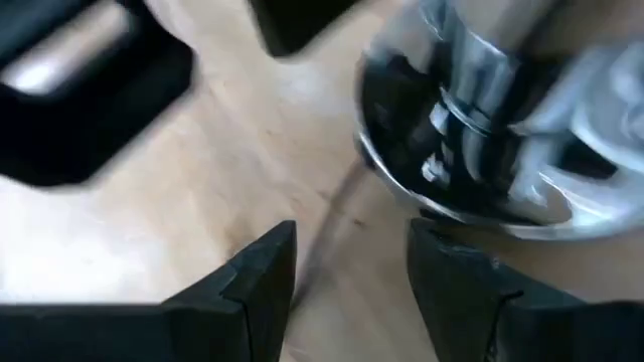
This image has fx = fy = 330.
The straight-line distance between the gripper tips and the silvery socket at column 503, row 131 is 55 millimetres.
